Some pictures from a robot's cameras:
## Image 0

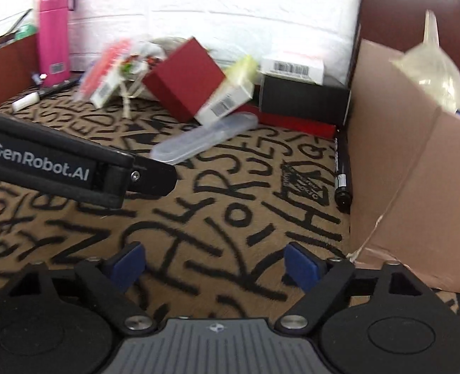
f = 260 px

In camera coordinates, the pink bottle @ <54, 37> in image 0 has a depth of 350 millimeters.
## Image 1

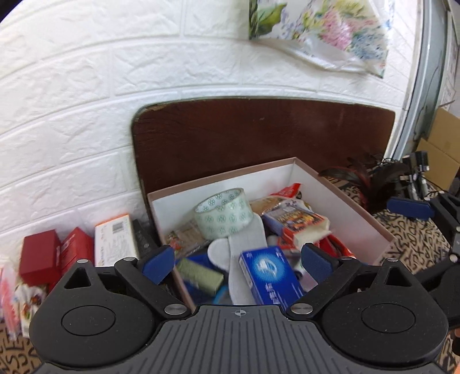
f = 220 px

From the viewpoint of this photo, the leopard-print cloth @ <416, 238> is 426 millimeters away.
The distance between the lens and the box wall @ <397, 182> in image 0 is 118 millimeters.
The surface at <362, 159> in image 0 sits 197 millimeters from the camera.
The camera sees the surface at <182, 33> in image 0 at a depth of 364 millimeters.
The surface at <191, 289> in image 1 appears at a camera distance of 239 millimeters.
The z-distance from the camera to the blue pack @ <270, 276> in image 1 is 241 millimeters.
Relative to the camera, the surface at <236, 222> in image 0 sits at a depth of 186 millimeters.
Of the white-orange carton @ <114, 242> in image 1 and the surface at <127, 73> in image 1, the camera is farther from the white-orange carton @ <114, 242> in image 1.
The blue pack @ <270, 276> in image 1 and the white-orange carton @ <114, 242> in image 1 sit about 226 millimeters from each other.
